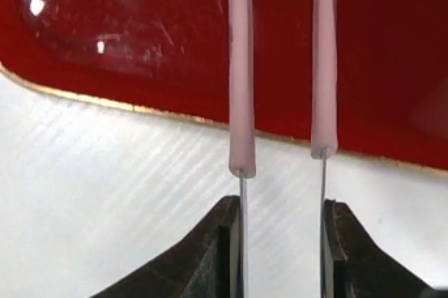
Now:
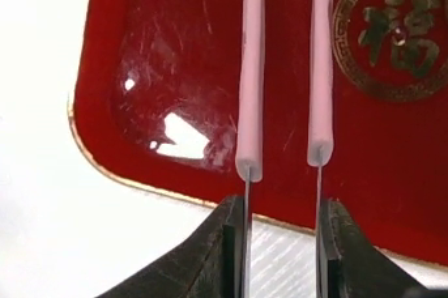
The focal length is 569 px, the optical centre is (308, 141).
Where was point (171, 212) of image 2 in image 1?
[99, 123]
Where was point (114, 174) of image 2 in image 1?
[29, 82]
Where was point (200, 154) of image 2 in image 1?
[127, 56]
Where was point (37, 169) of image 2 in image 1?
out of view
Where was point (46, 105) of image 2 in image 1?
out of view
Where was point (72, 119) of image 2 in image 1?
out of view
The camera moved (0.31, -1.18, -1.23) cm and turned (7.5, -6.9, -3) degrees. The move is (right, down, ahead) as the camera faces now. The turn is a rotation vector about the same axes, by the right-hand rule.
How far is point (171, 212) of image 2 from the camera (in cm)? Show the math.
Match in image 1: (99, 123)
Lens distortion: small
Without the rotation = (99, 123) rotated by (-7.5, 6.9, 3) degrees = (173, 188)
Parallax in y = 188 - 212 = -24 px
Pixels from centre = 188 - 141 = 47 px
Depth = (focal length · move down - pixels from centre · move ahead) / parallax = (569 · (-1.18) - 47 · (-1.23)) / (-24) = (-671.42 - (-57.81)) / (-24) = -613.61 / (-24) = 25.6 cm
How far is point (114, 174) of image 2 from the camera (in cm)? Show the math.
Match in image 1: (29, 82)
Lens distortion: small
Without the rotation = (29, 82) rotated by (-7.5, 6.9, 3) degrees = (112, 146)
Parallax in y = 146 - 174 = -28 px
Pixels from centre = 146 - 141 = 5 px
Depth = (focal length · move down - pixels from centre · move ahead) / parallax = (569 · (-1.18) - 5 · (-1.23)) / (-28) = (-671.42 - (-6.15)) / (-28) = -665.27 / (-28) = 23.8 cm
